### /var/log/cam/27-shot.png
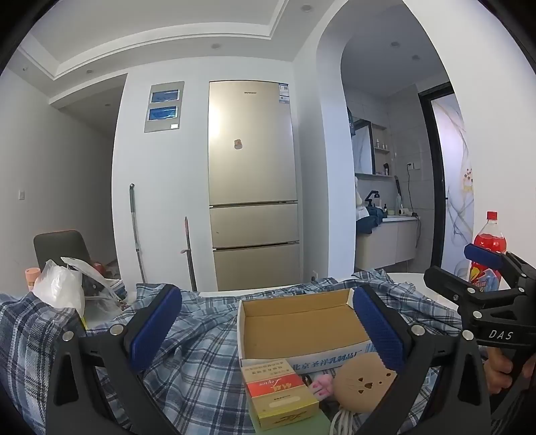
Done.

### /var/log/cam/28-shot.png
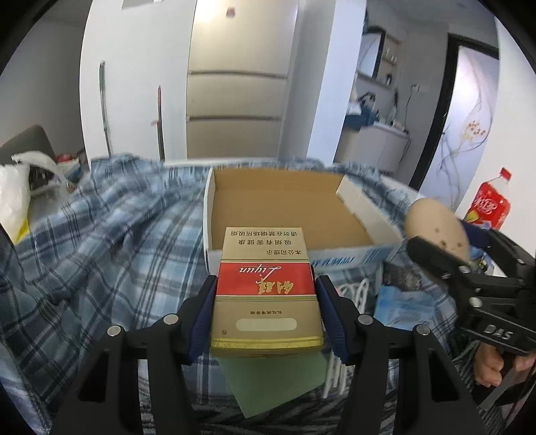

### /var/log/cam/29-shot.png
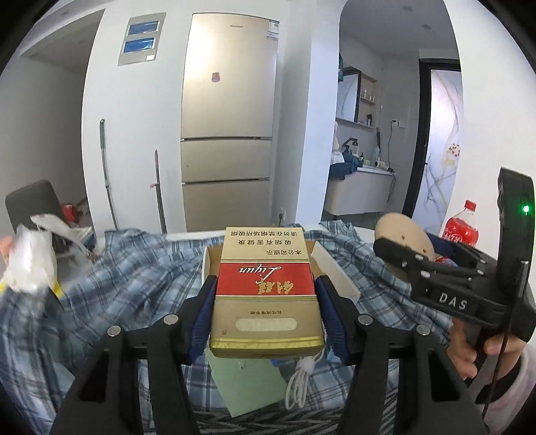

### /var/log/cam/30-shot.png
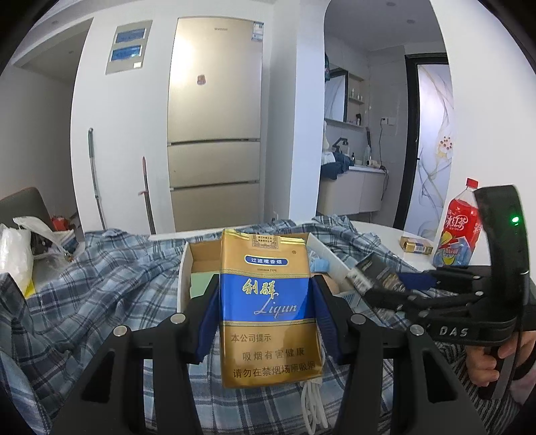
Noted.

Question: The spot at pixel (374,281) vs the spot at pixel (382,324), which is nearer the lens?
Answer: the spot at pixel (374,281)

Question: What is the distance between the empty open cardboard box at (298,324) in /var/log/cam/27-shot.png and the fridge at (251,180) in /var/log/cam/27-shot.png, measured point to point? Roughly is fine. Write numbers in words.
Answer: ninety-five centimetres

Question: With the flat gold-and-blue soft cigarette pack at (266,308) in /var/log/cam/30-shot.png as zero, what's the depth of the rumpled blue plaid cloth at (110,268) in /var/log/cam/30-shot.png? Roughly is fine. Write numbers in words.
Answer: eighteen centimetres

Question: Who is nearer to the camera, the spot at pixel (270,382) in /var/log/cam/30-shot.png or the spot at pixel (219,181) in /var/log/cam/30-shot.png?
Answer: the spot at pixel (270,382) in /var/log/cam/30-shot.png

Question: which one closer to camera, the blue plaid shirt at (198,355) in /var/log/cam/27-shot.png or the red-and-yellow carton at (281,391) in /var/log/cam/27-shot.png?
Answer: the red-and-yellow carton

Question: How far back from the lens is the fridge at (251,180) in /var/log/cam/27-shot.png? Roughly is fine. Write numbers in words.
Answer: one hundred eighteen centimetres

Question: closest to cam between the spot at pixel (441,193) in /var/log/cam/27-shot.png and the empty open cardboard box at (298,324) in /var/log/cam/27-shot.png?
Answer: the empty open cardboard box at (298,324) in /var/log/cam/27-shot.png

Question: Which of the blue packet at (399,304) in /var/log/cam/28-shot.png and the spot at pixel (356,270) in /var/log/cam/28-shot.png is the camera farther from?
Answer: the spot at pixel (356,270) in /var/log/cam/28-shot.png

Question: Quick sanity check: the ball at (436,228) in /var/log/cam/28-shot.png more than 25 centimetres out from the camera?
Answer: no

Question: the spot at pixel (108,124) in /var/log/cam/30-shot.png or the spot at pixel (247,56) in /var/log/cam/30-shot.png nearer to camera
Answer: the spot at pixel (247,56) in /var/log/cam/30-shot.png

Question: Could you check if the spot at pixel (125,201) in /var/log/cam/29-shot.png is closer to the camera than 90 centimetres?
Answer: no

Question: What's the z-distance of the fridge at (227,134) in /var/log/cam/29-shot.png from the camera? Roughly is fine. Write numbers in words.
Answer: one hundred five centimetres

